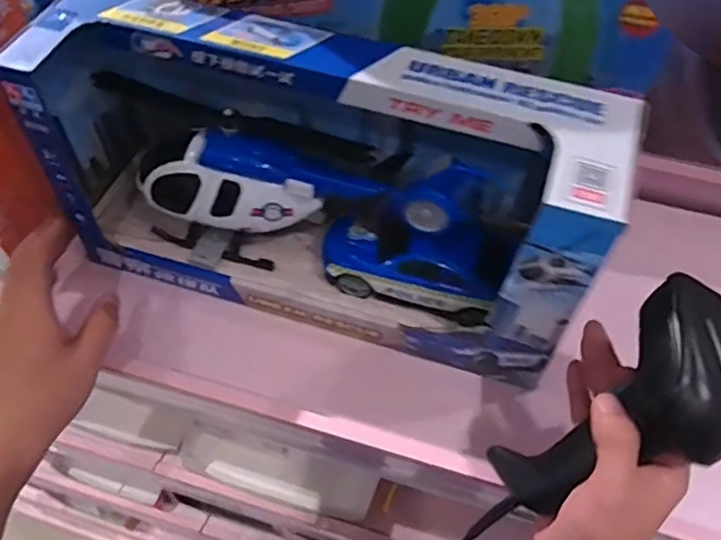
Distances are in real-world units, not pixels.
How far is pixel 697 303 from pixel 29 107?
1.393 ft

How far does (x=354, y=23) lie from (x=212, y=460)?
507 millimetres

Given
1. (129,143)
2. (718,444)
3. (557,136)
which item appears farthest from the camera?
(129,143)

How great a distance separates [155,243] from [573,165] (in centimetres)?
33.3

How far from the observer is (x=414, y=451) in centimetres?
43.8

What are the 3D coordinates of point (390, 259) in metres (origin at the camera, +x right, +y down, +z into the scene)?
(0.023, -0.007, 0.464)

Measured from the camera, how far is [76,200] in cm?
47.9

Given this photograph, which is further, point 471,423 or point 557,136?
point 471,423

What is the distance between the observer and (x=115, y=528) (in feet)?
3.913

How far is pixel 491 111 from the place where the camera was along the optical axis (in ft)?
1.246

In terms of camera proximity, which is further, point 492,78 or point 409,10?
point 409,10

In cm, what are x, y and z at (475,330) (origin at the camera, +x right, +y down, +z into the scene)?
(8.3, 4.4, 43.2)

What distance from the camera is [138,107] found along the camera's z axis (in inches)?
21.08

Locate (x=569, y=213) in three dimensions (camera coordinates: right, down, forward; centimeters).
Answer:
(11.4, -3.0, 33.1)

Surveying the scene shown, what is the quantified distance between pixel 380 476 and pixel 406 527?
0.070 m

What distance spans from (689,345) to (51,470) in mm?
977

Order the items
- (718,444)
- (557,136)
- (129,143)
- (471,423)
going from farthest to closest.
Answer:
1. (129,143)
2. (471,423)
3. (557,136)
4. (718,444)

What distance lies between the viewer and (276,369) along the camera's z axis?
0.539 metres

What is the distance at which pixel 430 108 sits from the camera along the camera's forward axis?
1.261 feet

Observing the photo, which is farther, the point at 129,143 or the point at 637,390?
the point at 129,143

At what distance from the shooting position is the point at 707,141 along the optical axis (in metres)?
0.527

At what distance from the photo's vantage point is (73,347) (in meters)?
0.427

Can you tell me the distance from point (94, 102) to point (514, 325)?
36.7cm
